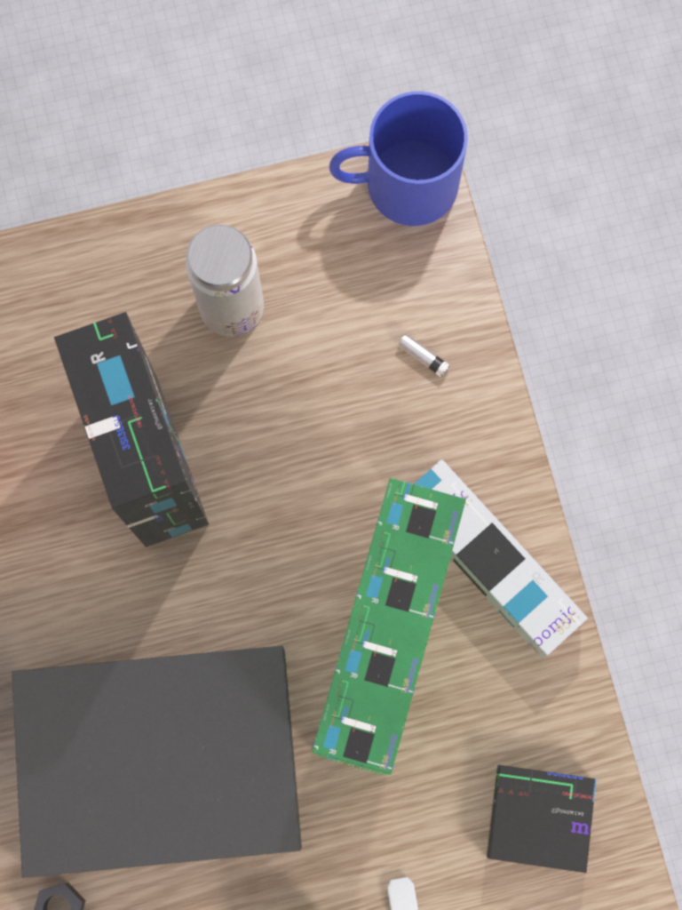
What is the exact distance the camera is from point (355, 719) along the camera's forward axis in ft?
3.39

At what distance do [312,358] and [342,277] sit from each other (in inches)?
3.30

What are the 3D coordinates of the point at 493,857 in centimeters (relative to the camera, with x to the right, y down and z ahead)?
(13.0, 34.4, 131.2)

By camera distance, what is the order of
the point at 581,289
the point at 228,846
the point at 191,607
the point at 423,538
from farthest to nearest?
the point at 581,289 > the point at 191,607 > the point at 228,846 > the point at 423,538

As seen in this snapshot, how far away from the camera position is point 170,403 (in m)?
1.42

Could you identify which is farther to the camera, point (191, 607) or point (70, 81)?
point (70, 81)

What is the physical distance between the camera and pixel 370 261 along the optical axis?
57.10 inches

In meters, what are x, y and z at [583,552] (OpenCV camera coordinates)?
(0.366, 0.146, 2.306)

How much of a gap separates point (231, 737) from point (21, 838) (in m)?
0.19

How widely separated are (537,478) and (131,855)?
490mm

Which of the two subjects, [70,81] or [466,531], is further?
[70,81]

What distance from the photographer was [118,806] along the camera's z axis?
1291 millimetres

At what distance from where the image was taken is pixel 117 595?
138.6cm

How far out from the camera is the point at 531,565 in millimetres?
1350

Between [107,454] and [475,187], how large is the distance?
135.5 cm

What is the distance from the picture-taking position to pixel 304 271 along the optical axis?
144.8 centimetres

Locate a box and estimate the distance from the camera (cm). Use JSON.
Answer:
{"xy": [542, 818], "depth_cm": 131.9}

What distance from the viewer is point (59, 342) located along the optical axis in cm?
121.7

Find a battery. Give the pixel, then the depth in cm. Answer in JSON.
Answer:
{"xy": [424, 355], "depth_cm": 141.7}
